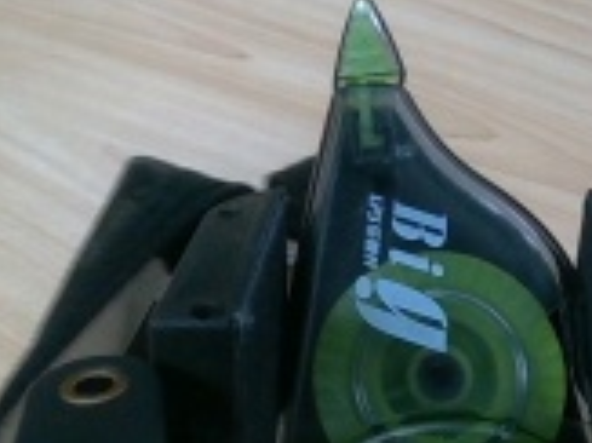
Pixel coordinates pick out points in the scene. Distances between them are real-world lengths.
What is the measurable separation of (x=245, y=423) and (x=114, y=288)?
0.353 ft

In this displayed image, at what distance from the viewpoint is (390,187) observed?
87mm

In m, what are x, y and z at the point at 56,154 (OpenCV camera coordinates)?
(-0.085, -0.024, 0.288)

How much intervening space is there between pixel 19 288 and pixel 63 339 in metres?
0.10

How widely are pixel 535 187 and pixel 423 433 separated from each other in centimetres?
19.7

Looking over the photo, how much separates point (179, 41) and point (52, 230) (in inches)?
3.57

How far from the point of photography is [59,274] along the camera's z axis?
0.26 m

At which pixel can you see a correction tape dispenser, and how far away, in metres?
[426,386], 0.080 metres

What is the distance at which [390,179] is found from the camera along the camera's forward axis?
0.09m

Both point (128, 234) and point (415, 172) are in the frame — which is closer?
point (415, 172)

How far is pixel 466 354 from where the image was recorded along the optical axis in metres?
0.08

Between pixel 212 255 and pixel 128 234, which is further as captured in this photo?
pixel 128 234

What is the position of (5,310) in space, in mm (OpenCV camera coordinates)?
(-91, 28, 257)

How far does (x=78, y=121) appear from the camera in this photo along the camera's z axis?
29.5 cm

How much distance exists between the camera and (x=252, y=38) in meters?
0.31

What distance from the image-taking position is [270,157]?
27.7 centimetres

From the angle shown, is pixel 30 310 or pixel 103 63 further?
pixel 103 63

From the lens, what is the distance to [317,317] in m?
0.08
